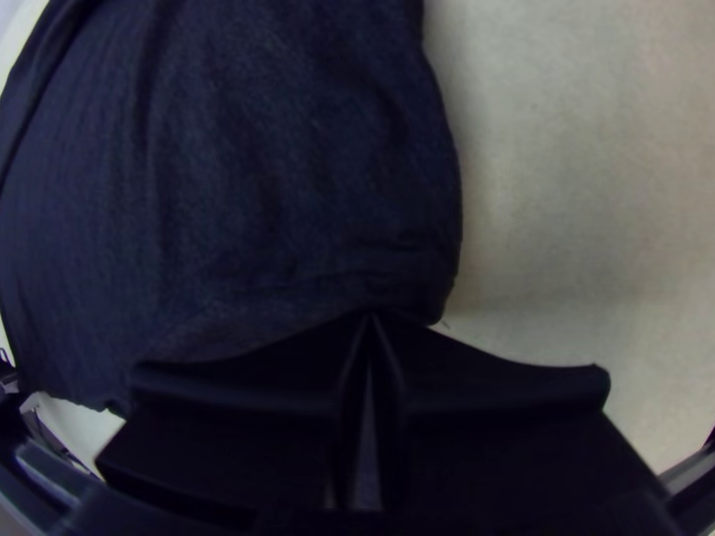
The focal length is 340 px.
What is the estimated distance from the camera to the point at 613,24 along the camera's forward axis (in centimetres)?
7.5

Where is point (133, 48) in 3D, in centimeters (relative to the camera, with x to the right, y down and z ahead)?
(-13.0, -11.8, 13.1)

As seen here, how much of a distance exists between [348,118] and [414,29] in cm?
4.1

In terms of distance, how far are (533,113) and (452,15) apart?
4.7 cm

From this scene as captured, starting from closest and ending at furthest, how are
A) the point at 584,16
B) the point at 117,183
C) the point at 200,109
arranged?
the point at 584,16 → the point at 200,109 → the point at 117,183

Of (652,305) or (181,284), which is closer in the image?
(652,305)

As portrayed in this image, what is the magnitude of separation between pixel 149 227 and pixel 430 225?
0.422ft

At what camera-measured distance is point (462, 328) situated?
118 mm

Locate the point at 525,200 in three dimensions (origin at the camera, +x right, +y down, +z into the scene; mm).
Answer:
(56, -22, 102)

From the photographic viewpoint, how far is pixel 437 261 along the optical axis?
0.107m

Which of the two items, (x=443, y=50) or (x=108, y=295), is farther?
(x=108, y=295)

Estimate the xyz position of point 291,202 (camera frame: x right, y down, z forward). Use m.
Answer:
(-0.023, -0.022, 0.115)

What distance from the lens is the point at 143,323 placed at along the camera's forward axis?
0.158 m

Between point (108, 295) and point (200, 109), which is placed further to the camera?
point (108, 295)

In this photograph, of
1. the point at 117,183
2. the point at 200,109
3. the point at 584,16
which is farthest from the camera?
the point at 117,183

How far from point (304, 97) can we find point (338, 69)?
0.050 feet

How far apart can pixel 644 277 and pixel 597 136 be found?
2.20 inches

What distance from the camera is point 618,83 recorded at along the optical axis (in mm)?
81

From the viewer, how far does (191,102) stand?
0.123 m

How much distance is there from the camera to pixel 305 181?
11.2 cm

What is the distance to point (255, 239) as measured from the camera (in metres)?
0.123

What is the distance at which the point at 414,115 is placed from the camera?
0.099m

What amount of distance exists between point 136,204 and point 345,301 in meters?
0.117
